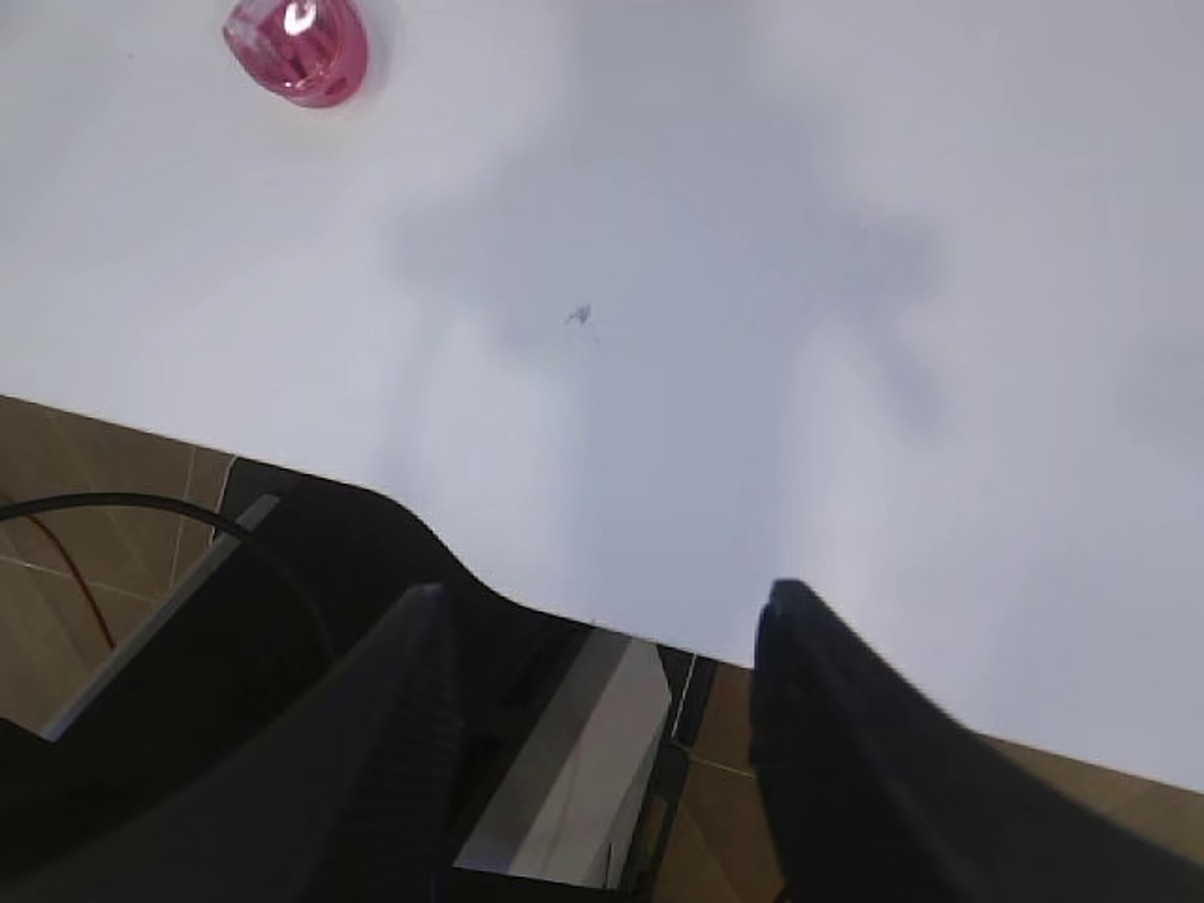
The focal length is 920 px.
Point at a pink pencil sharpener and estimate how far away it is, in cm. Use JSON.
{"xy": [303, 47], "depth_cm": 28.1}
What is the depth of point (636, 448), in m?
0.294
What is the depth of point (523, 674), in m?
0.758
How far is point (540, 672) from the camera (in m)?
0.768
